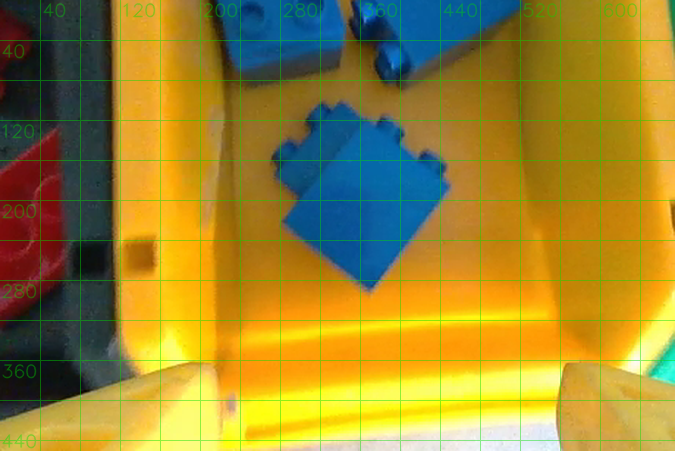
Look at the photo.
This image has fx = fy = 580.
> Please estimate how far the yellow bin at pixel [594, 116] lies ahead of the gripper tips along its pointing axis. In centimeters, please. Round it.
About 7 centimetres along the axis.
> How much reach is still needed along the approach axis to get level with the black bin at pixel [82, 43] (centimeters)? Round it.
Something like 5 centimetres.
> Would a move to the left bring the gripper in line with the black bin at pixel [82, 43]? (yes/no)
yes
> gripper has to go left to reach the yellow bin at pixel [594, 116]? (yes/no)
no
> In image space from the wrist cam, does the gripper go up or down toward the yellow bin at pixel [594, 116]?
Nudge it up.
